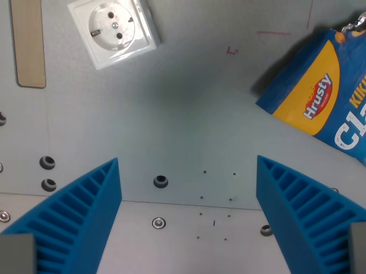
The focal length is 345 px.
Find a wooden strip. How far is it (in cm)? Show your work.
Pixel: (29, 42)
Edge pixels: (13, 45), (43, 42)
Apparent size = sqrt((43 - 13)**2 + (45 - 42)**2) = 30 px
Real size ~ 3.1 cm
Distance = focal length * real size / apparent size = 345 * 3.1 / 30 = 35.6 cm
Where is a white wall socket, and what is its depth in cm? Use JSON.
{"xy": [114, 29], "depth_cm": 33.5}
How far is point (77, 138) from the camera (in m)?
0.412
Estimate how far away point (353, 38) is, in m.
0.343
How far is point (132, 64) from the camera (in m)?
0.375
